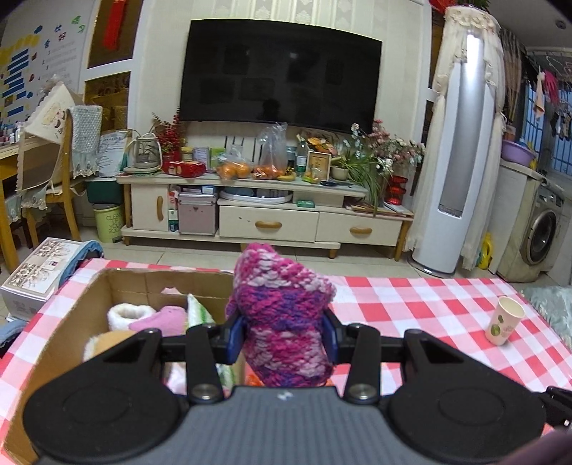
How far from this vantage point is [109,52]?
3.576ft

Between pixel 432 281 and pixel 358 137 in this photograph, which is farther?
pixel 358 137

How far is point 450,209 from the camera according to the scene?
1.333 m

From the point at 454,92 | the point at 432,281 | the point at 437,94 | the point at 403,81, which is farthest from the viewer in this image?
the point at 403,81

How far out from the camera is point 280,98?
1342 mm

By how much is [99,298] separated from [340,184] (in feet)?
4.388

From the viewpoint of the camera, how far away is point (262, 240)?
4.698 ft

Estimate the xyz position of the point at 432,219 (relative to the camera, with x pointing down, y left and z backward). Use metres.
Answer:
(-0.185, -0.862, -1.387)

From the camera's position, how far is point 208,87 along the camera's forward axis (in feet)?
4.184

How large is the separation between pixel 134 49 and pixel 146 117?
0.504m

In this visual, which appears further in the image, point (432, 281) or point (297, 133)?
point (297, 133)

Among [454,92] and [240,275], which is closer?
[240,275]

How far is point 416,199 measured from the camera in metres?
1.450

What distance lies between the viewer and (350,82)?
1.308 metres

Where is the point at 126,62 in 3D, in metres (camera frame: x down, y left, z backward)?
(-1.190, 0.999, -1.145)

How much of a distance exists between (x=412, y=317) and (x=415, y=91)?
1628mm

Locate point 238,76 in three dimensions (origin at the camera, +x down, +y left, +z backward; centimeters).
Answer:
(-98.4, 26.3, -126.4)

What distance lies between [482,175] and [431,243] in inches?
20.75

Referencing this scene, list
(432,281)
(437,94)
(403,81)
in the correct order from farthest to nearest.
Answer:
(403,81)
(437,94)
(432,281)

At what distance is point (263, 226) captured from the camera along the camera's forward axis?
1388mm

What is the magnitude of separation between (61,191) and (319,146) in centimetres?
152.7

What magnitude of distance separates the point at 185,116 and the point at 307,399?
1.631 m

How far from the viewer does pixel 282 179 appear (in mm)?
1341
